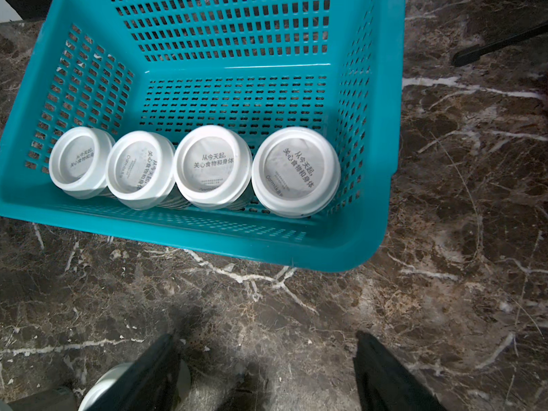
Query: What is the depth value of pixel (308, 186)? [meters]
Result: 0.19 meters
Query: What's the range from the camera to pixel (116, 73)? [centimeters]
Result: 31 centimeters
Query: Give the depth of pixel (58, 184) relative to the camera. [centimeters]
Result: 22 centimeters
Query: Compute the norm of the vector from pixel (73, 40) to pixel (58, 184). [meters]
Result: 0.16 meters
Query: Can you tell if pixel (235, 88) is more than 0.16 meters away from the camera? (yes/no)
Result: yes
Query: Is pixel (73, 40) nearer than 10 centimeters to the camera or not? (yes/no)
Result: no
